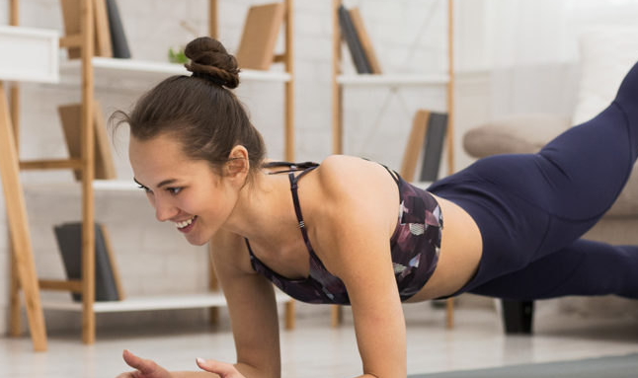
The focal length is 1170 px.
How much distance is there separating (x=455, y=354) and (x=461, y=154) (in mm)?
1841

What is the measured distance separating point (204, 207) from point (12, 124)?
6.78 feet

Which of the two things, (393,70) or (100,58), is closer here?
(100,58)

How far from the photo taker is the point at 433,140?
13.4 ft

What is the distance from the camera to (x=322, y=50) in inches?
173

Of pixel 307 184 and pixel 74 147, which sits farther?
pixel 74 147

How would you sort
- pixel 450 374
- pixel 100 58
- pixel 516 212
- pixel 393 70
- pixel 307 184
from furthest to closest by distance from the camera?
pixel 393 70 > pixel 100 58 > pixel 450 374 > pixel 516 212 > pixel 307 184

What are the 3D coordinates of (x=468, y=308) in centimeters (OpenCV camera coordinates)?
(61, 49, 474)

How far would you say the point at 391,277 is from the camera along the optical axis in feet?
5.39

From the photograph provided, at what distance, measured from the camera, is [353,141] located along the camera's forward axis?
453 centimetres

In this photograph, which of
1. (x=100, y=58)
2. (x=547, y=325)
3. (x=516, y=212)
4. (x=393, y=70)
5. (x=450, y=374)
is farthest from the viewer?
(x=393, y=70)

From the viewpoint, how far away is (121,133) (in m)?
3.81

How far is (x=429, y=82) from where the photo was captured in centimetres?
395

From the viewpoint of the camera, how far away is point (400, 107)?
4635 mm

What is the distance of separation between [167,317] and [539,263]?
6.22ft

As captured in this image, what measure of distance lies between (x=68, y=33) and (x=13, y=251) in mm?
682

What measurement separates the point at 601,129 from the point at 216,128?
0.95m

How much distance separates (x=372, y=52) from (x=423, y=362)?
1525 millimetres

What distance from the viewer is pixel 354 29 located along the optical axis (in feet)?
13.1

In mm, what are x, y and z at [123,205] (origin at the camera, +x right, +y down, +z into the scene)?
(-636, 55, 3835)

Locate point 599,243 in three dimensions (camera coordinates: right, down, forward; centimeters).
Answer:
(58, 11, 240)

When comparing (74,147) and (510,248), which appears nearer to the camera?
(510,248)

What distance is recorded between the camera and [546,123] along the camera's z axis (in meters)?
3.55
